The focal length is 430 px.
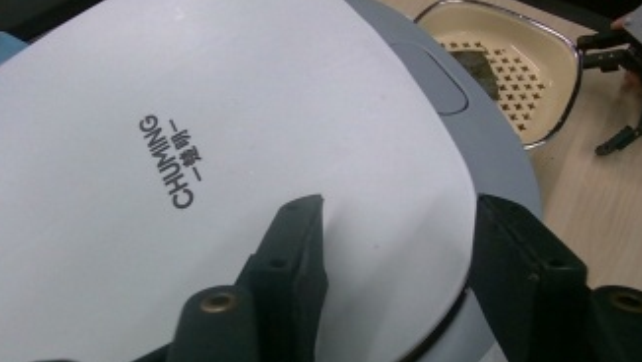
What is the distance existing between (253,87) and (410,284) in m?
0.089

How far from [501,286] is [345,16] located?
0.121 metres

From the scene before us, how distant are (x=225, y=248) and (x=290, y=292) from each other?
67mm

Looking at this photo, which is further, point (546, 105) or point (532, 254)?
point (546, 105)

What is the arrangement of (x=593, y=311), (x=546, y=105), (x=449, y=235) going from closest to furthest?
(x=593, y=311)
(x=449, y=235)
(x=546, y=105)

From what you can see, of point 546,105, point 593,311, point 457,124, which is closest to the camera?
point 593,311

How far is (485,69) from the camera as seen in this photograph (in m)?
0.356

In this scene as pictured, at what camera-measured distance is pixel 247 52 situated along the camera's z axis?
164 millimetres

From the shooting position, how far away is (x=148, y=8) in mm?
178

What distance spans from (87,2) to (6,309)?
0.977m

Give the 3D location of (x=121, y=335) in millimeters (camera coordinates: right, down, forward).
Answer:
(-59, 46, 130)

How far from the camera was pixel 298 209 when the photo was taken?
0.097 meters

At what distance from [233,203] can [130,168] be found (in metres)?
0.040

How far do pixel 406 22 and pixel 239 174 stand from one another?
0.103 metres

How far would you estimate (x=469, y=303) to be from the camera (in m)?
0.121

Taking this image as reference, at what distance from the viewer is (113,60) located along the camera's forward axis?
17.2 centimetres

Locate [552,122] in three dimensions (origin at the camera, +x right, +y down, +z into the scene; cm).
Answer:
(17.6, -4.4, 31.2)

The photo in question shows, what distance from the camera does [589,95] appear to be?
1.560ft

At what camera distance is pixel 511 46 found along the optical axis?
37.5cm

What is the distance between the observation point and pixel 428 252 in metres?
0.125

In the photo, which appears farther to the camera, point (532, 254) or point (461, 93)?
point (461, 93)

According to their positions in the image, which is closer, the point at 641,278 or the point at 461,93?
the point at 461,93

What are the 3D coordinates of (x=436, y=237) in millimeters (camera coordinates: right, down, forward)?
(35, 17, 127)
